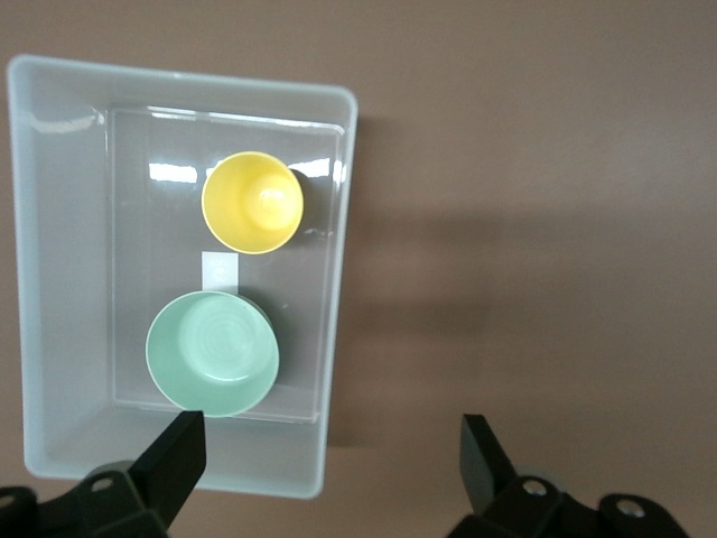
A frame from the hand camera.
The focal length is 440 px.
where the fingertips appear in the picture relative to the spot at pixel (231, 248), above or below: Below.
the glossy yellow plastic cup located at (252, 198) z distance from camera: 40.8 cm.
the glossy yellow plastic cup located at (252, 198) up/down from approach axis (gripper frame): Up 11.1 cm.
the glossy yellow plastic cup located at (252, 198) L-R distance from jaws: Left 9.3 cm.
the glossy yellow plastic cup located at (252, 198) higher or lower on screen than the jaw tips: Higher.
